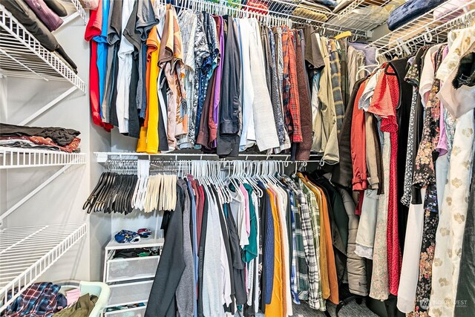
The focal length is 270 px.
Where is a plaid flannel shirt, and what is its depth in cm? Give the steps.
Pixel: (308, 246)
Edges: (287, 177), (317, 309)
Size in pixels = √((317 − 287)² + (309 − 177)²) = 135 px
Actual size ≈ 85.7 cm
Distance = focal length × actual size ÷ size in pixels = 270 × 85.7 ÷ 135 = 171.4 cm
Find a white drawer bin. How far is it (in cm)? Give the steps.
Pixel: (131, 269)
Edges: (107, 272), (157, 264)
Size in pixels = √((157 − 107)² + (272 − 264)²) = 51 px
Actual size ≈ 29.0 cm
Distance = focal length × actual size ÷ size in pixels = 270 × 29.0 ÷ 51 = 153.5 cm
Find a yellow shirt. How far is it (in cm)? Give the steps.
Pixel: (151, 97)
Edges: (148, 152), (154, 26)
Size in pixels = √((154 − 148)² + (152 − 26)²) = 126 px
Actual size ≈ 68.1 cm
Distance = focal length × actual size ÷ size in pixels = 270 × 68.1 ÷ 126 = 145.9 cm
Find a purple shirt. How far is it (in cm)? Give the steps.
Pixel: (219, 76)
Edges: (214, 146), (222, 17)
Size in pixels = √((222 − 214)² + (146 − 17)²) = 129 px
Actual size ≈ 73.5 cm
Distance = focal length × actual size ÷ size in pixels = 270 × 73.5 ÷ 129 = 153.8 cm
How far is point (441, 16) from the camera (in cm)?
140.3
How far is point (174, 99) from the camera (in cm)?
151.1
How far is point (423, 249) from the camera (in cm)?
123.2
